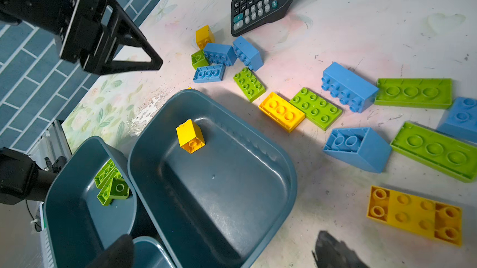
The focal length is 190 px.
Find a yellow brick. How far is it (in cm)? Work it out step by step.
Position in the image: (431, 218)
Edge pixels: (412, 232), (421, 197)
Span in the image = √((421 − 412)² + (232 − 197)²) = 36 px
True span ≈ 3.1 cm
Depth = focal length × true span ÷ span in the image = 190 × 3.1 ÷ 36 = 16.4 cm
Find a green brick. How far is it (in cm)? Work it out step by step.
Position in the image: (321, 112)
Edge pixels: (295, 95), (334, 120)
Span in the image = √((334 − 295)² + (120 − 95)²) = 46 px
True span ≈ 6.2 cm
Depth = focal length × true span ÷ span in the image = 190 × 6.2 ÷ 46 = 25.6 cm
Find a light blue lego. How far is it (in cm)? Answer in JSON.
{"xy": [349, 87], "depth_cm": 22.9}
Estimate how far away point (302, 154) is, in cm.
25.2
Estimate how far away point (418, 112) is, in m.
0.216
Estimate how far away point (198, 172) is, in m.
0.306
